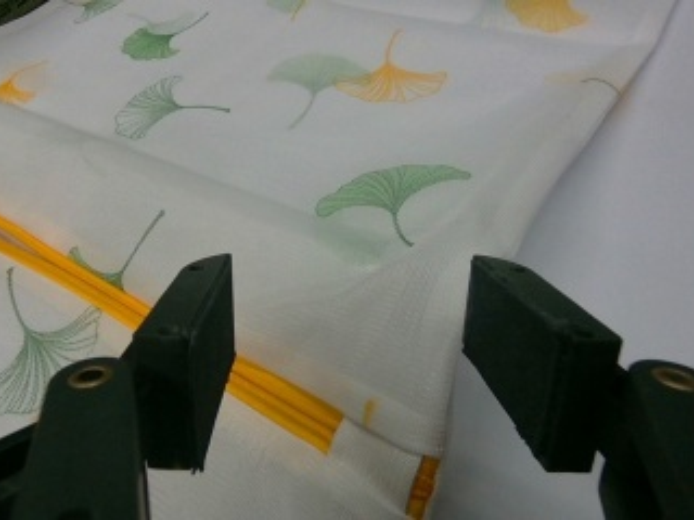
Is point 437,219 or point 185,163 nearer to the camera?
point 437,219

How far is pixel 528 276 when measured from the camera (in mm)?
91

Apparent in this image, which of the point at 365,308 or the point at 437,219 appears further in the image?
the point at 437,219

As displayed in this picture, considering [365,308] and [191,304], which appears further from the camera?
[365,308]

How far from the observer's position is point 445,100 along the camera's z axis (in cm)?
22.1

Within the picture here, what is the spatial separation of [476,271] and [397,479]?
6.0cm

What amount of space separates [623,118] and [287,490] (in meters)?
0.193

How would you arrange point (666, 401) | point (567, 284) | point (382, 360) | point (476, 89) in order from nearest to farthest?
point (666, 401), point (382, 360), point (567, 284), point (476, 89)

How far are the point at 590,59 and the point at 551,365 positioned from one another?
0.679ft

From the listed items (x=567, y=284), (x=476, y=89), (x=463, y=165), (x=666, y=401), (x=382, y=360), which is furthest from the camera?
(x=476, y=89)

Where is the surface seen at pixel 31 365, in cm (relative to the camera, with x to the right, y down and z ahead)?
(-11.0, 3.7, 15.6)

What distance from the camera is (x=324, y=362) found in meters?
0.142

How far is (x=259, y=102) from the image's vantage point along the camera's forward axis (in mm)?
237

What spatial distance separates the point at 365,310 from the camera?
0.147 m

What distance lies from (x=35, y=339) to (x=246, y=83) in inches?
6.42

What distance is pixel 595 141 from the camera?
0.195 m

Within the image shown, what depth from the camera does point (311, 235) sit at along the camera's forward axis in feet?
0.580

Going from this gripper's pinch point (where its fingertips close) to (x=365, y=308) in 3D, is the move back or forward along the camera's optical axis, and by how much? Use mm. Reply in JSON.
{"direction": "forward", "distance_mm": 35}

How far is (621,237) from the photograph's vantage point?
166 millimetres

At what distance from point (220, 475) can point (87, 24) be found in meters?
0.339

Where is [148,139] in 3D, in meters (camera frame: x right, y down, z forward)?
(-0.100, -0.061, 0.229)

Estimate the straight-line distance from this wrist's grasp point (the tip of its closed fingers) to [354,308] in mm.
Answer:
38

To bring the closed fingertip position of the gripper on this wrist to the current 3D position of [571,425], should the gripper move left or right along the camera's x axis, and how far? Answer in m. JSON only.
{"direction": "right", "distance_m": 0.034}

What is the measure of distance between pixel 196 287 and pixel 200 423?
25mm

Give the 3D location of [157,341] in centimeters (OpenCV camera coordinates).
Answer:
(-2.8, 1.2, 6.8)

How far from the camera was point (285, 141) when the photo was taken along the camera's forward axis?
216 mm

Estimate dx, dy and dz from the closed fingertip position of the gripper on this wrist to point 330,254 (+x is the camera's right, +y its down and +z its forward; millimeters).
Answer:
(-6, -8, 57)
